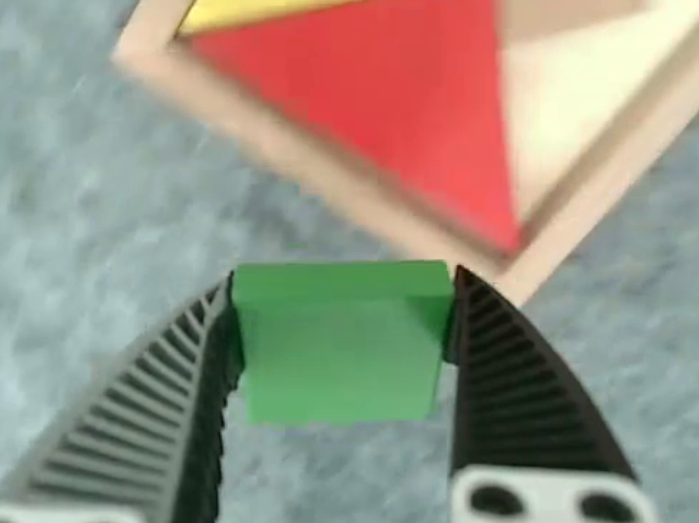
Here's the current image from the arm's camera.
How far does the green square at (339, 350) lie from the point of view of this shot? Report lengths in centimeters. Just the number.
12.3
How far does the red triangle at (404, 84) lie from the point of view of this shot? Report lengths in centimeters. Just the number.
15.3
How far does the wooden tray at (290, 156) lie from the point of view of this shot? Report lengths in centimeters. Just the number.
15.9
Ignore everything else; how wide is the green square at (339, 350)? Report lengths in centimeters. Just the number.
3.8
